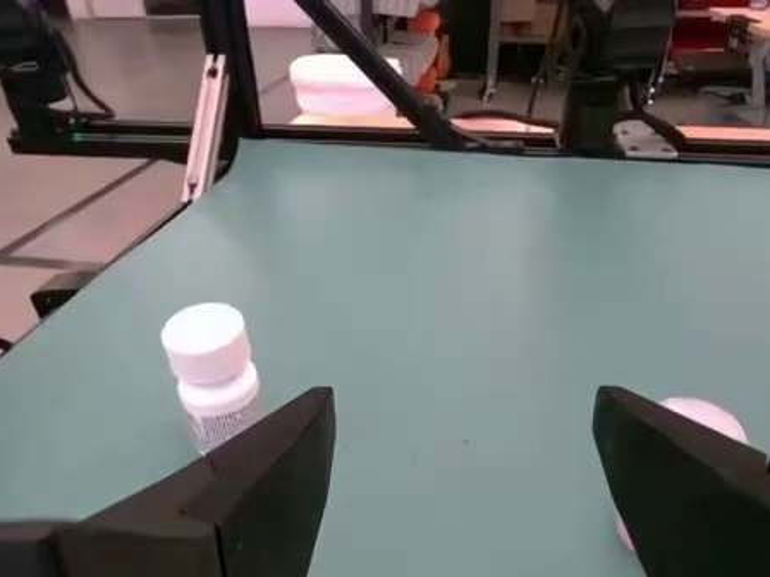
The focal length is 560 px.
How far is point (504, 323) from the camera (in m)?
0.34
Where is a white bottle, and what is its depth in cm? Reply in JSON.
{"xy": [207, 344], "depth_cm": 22.3}
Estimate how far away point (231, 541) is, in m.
0.06
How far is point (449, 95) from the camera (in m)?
3.24
